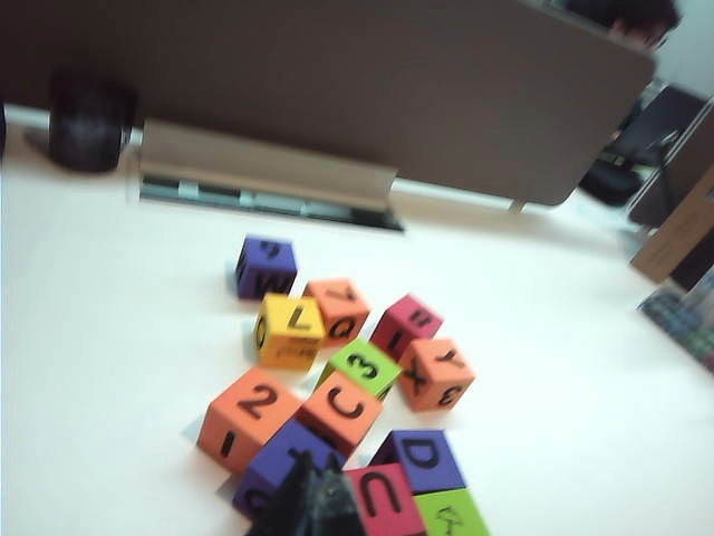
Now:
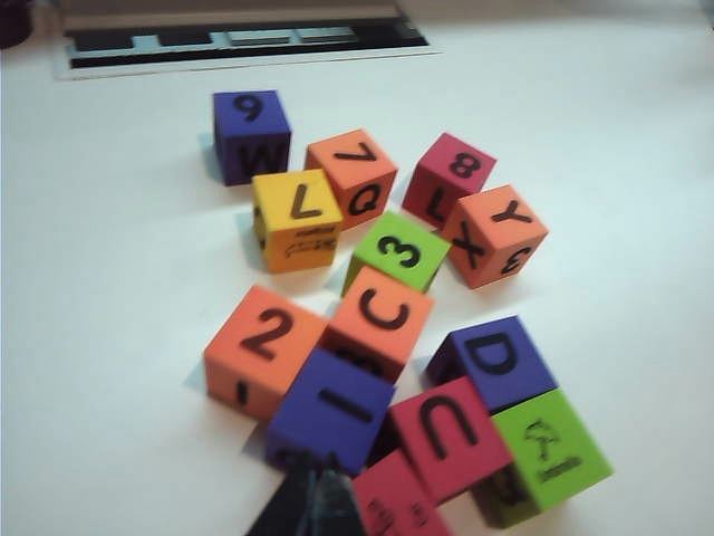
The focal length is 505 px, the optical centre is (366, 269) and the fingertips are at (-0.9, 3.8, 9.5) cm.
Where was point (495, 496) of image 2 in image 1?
out of view
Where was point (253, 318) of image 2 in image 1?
[249, 388]
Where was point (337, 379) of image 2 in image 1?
[304, 443]
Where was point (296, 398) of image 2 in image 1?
[271, 449]
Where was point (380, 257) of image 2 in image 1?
[348, 368]
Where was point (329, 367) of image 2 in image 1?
[300, 434]
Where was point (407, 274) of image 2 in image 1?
[366, 383]
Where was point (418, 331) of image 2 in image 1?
[369, 425]
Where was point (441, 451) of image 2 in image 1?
[372, 511]
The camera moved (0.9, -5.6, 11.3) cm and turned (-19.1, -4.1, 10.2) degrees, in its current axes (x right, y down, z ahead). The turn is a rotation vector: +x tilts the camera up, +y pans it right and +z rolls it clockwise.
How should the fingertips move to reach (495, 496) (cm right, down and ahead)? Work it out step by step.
Match in image 1: out of view, so can't triangulate
Estimated depth ≈ 28.9 cm
Right of the camera = (x − centre x) × depth / focal length = (495 − 366) × 28.9 / 505 = 7.4 cm
Down from the camera = (y − centre y) × depth / focal length = (496 − 269) × 28.9 / 505 = 13.0 cm
Offset = (right, down, depth) − fingertips = (7.4, 13.0, 28.9) − (-0.9, 3.8, 9.5) = (8.3, 9.2, 19.4) cm
Between the fingers? no
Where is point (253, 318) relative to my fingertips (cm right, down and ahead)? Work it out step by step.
Match in image 1: (249, 388)
Lens distortion: small
Corrected for the turn = (249, 388) rotated by (19.1, 4.1, -10.2) degrees = (296, 233)
Shift in y = 233 − 318 = -85 px
Pixels from centre = 233 − 269 = -36 px
Depth = (focal length × move down − pixels from centre × move ahead) / shift = (505 × (-5.6) − (-36) × 11.3) / (-85) = (-2828 − (-406.8)) / (-85) = -2421.2 / (-85) = 28.5 cm
Right of the camera = (x − centre x) × depth / focal length = (253 − 366) × 28.5 / 505 = -6.4 cm
Down from the camera = (y − centre y) × depth / focal length = (318 − 269) × 28.5 / 505 = 2.8 cm
Offset = (right, down, depth) − fingertips = (-6.4, 2.8, 28.5) − (-0.9, 3.8, 9.5) = (-5.5, -1.0, 19.0) cm
Between the fingers? no
